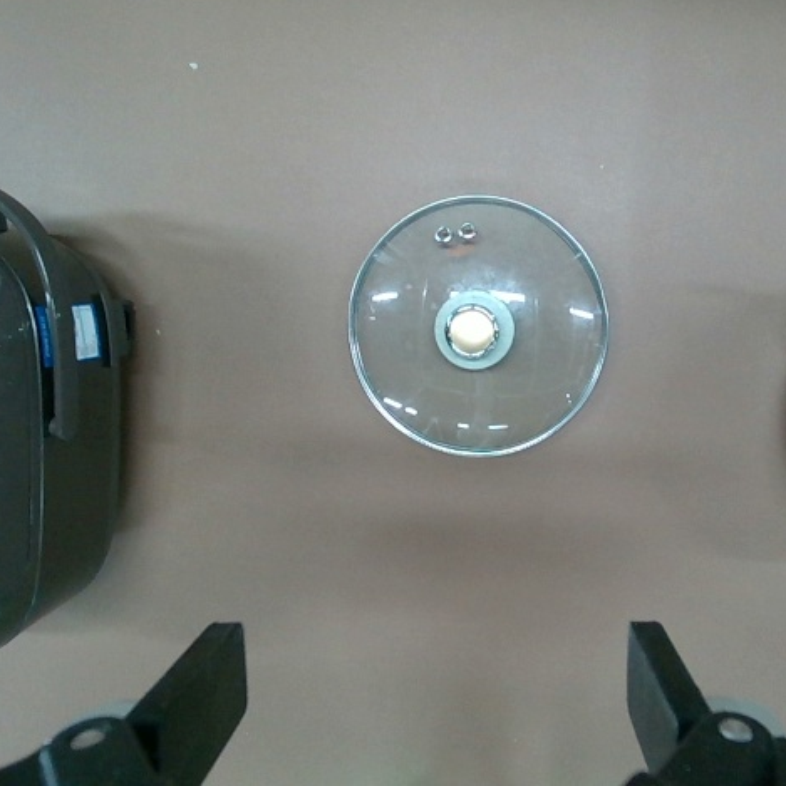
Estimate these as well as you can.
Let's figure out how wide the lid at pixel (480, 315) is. 24.0cm
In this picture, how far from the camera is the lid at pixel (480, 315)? 56.2cm
